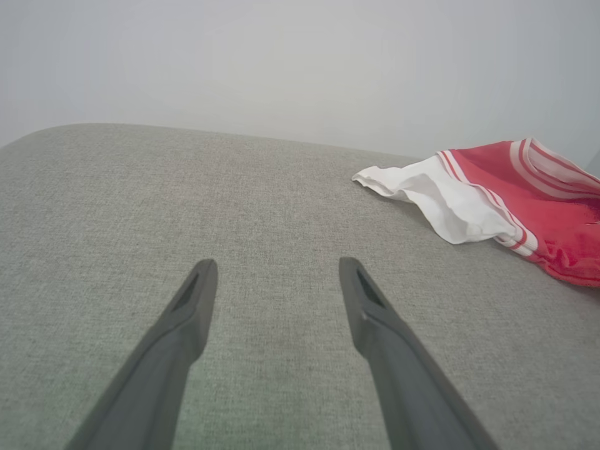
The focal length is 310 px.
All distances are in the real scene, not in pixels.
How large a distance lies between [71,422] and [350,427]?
12.4cm

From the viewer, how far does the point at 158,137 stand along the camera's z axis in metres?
0.341

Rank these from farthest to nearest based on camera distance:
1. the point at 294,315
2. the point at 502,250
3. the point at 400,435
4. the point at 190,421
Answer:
the point at 502,250
the point at 294,315
the point at 190,421
the point at 400,435

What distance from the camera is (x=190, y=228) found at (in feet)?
0.731

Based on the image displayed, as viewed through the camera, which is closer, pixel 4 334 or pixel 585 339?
pixel 4 334

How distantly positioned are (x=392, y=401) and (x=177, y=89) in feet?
1.824

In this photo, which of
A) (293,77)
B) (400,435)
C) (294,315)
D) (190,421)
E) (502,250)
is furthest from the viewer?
(293,77)

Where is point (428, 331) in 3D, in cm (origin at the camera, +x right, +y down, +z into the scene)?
(7.5, 6.2, 18.5)

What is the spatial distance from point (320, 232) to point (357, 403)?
11.7 cm

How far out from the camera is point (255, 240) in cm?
22.1

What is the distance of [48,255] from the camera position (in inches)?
7.48

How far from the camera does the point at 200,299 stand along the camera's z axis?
8.3 cm

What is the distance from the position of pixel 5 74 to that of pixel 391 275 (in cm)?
66.6

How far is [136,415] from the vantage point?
55 millimetres

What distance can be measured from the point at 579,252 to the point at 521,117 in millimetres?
462

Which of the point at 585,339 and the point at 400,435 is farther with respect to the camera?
the point at 585,339

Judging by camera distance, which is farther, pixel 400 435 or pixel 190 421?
pixel 190 421

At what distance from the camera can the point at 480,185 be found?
1.055 ft

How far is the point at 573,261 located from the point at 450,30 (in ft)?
1.377

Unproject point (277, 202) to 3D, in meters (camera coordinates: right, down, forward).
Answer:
(-0.019, -0.018, 0.260)

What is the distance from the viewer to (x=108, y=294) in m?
0.173

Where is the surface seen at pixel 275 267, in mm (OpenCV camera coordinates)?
(-16, 28, 204)

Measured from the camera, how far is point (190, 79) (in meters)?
0.492
